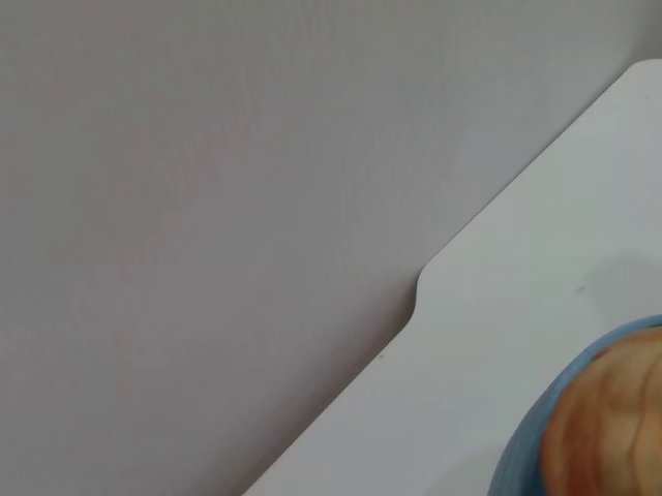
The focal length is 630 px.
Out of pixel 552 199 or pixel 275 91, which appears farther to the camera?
pixel 552 199

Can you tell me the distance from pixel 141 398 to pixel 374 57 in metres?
0.211

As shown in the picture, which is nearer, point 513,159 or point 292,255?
point 292,255

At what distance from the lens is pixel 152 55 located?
242mm

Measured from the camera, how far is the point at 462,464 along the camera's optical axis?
0.341 m

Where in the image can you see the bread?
(605, 424)

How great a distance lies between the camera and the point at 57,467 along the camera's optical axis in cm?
28.1

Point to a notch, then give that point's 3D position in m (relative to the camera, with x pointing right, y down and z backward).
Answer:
[418, 284], at (0.067, 0.024, -0.449)

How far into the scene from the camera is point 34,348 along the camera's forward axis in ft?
0.826

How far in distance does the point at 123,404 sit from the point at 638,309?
31.0 cm

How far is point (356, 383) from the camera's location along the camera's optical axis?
393 millimetres

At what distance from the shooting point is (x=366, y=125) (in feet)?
1.159

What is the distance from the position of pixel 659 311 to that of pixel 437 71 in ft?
0.665

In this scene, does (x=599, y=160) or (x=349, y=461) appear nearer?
(x=349, y=461)

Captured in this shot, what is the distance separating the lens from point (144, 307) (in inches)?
11.19

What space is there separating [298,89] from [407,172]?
0.119m

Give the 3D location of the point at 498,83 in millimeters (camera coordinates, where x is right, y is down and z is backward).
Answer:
(121, -117, -441)

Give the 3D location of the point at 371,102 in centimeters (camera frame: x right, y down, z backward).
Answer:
(2.6, -8.2, -34.9)

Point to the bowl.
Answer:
(517, 459)

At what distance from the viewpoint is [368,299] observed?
42.0 centimetres
